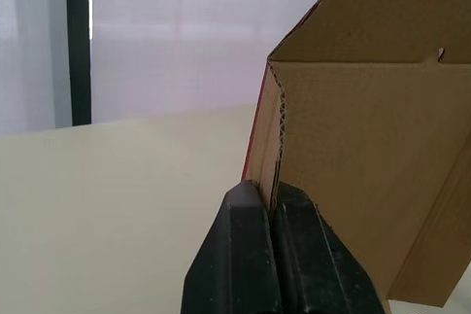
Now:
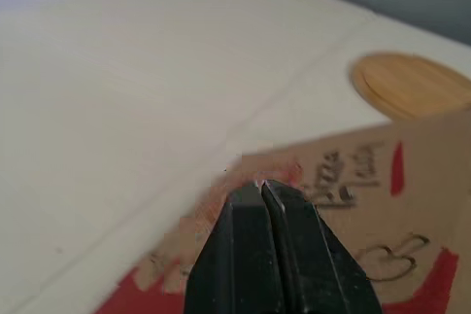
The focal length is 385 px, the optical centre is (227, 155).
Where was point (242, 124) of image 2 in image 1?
hidden
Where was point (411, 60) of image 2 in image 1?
out of view
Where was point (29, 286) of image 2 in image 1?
out of view
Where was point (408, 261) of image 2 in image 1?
out of view
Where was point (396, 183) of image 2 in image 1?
moved
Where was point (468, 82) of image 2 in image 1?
out of view
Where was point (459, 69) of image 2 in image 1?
out of view
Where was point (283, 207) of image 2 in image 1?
on the gripper
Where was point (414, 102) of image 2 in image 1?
out of view
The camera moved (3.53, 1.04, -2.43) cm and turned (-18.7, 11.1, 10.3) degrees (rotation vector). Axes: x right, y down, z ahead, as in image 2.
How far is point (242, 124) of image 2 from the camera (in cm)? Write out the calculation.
Match in image 1: hidden, so can't triangulate
Depth by eye ~ 42.3 cm
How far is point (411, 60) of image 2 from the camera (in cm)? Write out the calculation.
Match in image 1: out of view, so can't triangulate
Depth by eye ~ 57.7 cm
